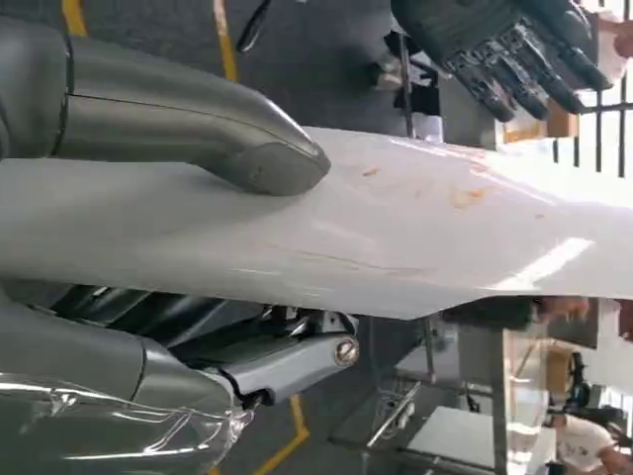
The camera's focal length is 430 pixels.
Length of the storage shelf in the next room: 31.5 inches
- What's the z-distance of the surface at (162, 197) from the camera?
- 120 millimetres.
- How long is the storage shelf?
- 31.5 inches
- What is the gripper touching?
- A glossy white curved panel
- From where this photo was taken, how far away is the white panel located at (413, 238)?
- 111 millimetres.
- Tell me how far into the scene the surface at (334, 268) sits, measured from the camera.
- 118 millimetres.
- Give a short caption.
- Robot hands at work in a busy indoor space
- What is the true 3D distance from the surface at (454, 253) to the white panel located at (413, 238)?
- 11 millimetres.
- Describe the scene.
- Dark grey robotic fingers are at a long, glossy white curved piece with a few orange-brown marks on it. Another dark robotic hand is visible at the top. The background shows a dark floor with yellow lines, tables and people, and the view appears turned sideways.
